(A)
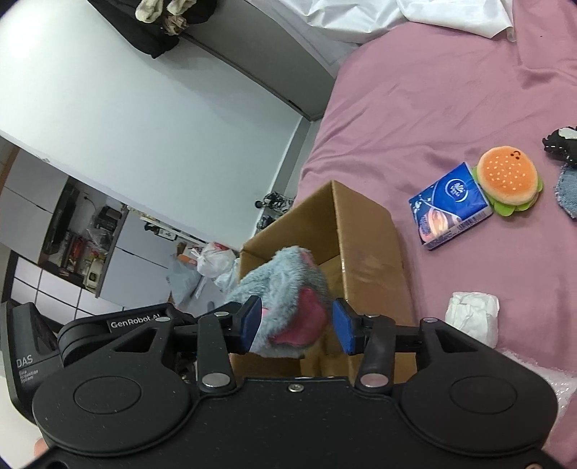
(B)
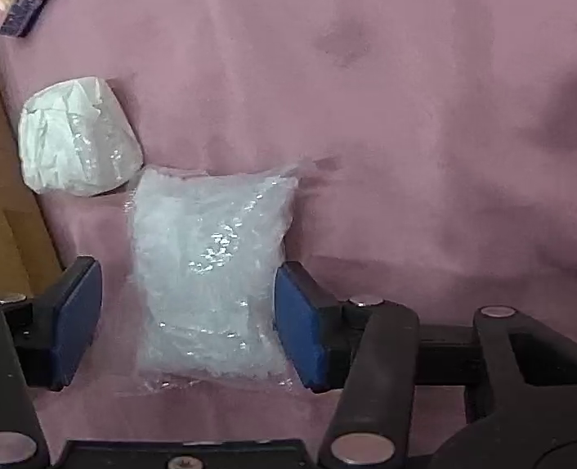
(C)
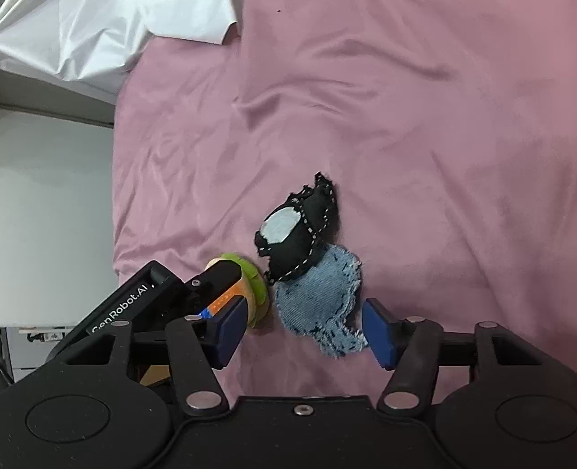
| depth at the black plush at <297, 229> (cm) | 19 |
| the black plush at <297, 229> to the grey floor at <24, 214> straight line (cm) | 140 |
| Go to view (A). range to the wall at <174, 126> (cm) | 114 |
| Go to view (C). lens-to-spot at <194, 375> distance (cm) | 7 |
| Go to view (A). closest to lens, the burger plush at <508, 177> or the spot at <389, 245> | burger plush at <508, 177> |
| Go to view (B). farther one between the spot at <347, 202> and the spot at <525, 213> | spot at <347, 202> |
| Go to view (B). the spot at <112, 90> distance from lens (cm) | 22 |
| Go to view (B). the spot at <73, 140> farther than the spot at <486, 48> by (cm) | 6 |
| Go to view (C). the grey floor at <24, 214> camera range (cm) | 106 |
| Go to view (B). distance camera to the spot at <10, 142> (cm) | 26 |
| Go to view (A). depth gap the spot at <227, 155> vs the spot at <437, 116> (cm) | 105 |
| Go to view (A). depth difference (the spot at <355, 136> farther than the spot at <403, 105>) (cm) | 6 |
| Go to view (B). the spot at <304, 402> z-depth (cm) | 18 |
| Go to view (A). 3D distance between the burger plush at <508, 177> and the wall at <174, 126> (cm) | 133 |
